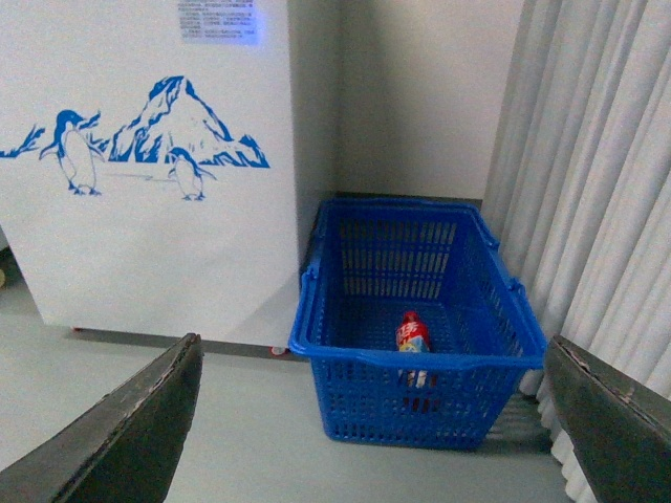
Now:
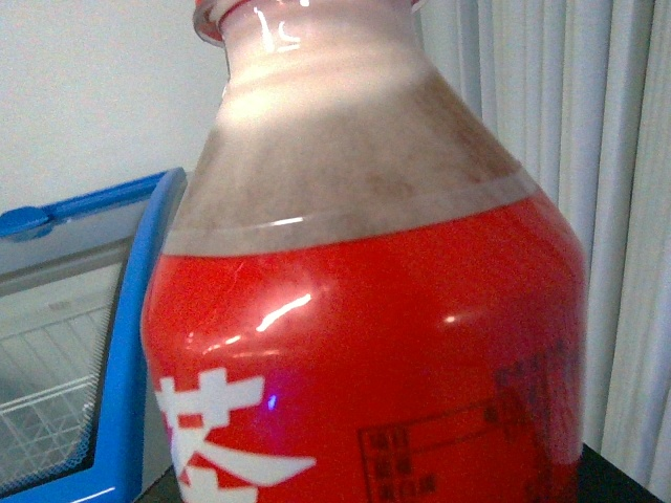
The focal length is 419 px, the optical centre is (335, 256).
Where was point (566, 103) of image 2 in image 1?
out of view
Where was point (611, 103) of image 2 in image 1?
out of view
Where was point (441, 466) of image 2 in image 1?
out of view
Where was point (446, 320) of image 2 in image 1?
moved
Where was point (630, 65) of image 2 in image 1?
out of view
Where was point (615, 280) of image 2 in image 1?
out of view
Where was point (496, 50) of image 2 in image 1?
out of view
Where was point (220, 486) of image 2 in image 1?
out of view
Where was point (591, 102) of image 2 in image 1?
out of view
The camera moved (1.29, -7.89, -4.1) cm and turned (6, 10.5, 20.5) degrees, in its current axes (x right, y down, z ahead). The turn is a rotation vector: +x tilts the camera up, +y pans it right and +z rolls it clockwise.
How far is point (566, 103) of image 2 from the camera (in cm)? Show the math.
In image 1: out of view, so can't triangulate
Estimated depth ≈ 37.9 cm
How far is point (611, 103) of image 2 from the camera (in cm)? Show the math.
In image 1: out of view, so can't triangulate
Estimated depth ≈ 33.4 cm
